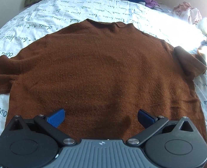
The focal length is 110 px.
Please compute the straight-line distance between the sleeve at (190,64) and the brown knitted sweater at (100,67). (in cm)
Around 25.7cm
Give me the range from the camera to the brown knitted sweater at (100,67). (in cm)
Around 20.8cm
camera to the sleeve at (190,64) longer than camera to the spot at (152,21)? Write 1 for yes and 0 for no.
0
I'd like the distance from the camera to the spot at (154,162). (in cm)
Around 4.1cm
Report the point-to-point distance between the spot at (168,2) and the spot at (86,96). (in cm)
Around 228.8cm
Depth estimate for the spot at (174,17), please. (in cm)
Around 74.9cm
Pick the nearer of the spot at (168,2) and the spot at (109,137).
The spot at (109,137)
Determine whether the spot at (65,101) is positioned at a distance of less than 9cm from the camera. Write 1 for yes and 0 for no.
0
